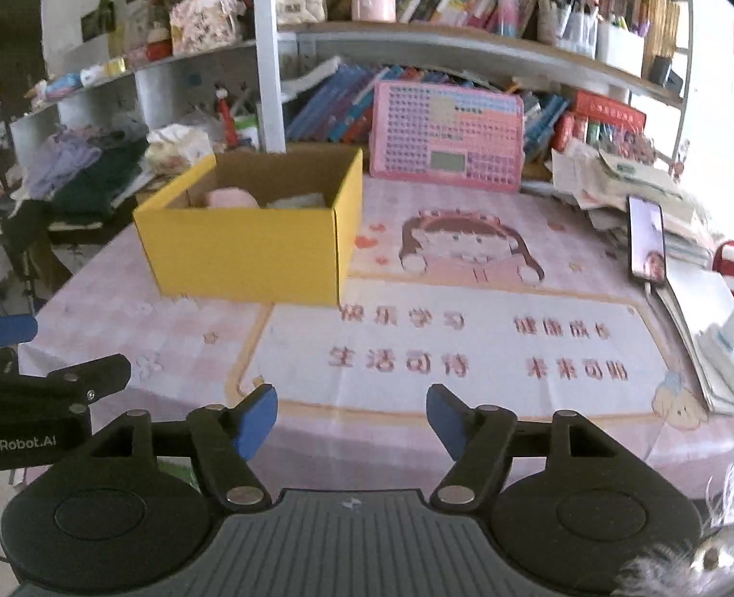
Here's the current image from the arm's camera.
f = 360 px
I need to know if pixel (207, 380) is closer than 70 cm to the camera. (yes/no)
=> Yes.
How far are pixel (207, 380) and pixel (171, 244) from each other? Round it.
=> In the real scene, pixel (207, 380) and pixel (171, 244) are separated by 16 cm, point to point.
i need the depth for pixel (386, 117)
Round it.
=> From where the picture was taken, pixel (386, 117) is about 67 cm away.
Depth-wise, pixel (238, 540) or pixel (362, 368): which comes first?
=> The nearer to the camera, of pixel (238, 540) and pixel (362, 368), is pixel (238, 540).
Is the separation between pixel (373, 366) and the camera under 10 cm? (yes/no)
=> No.
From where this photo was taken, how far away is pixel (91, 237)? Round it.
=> From the lens, pixel (91, 237) is about 57 cm away.
